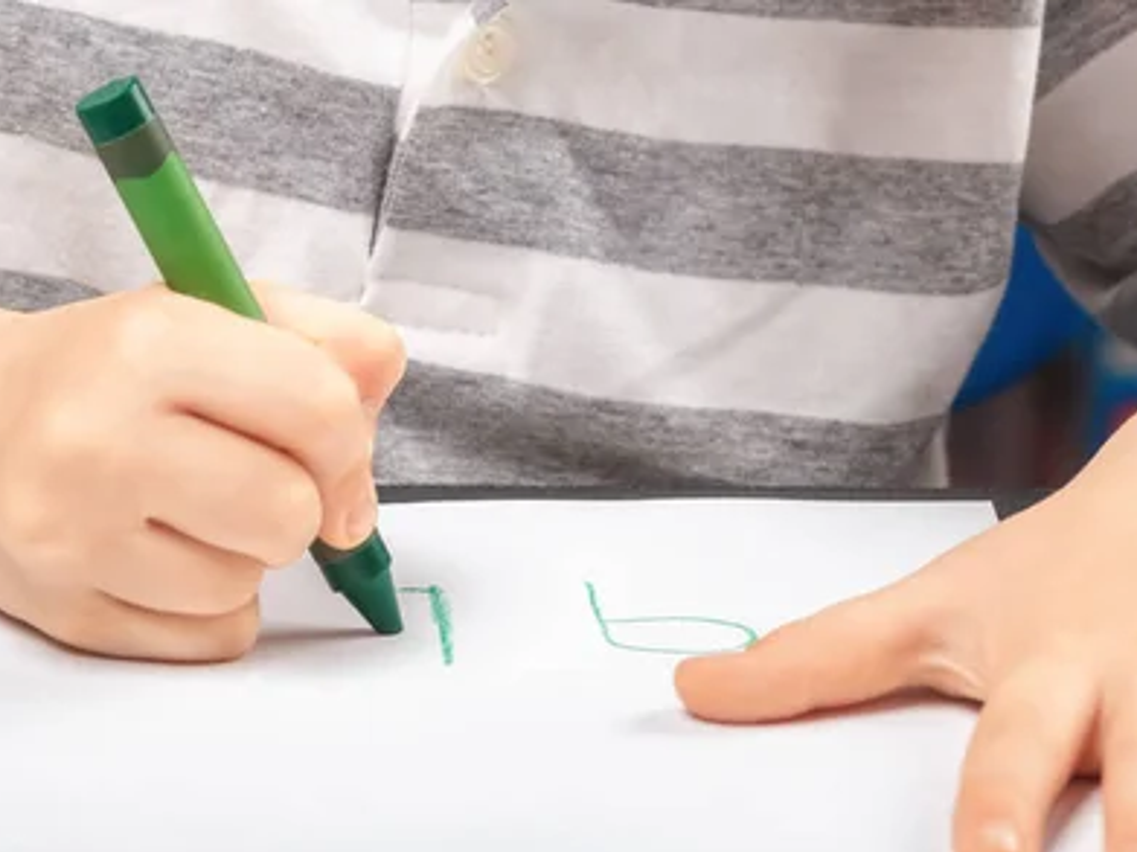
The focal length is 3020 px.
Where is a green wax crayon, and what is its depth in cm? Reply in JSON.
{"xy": [210, 283], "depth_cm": 46.5}
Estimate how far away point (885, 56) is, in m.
0.580
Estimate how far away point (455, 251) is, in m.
0.584
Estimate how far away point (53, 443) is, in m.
0.467
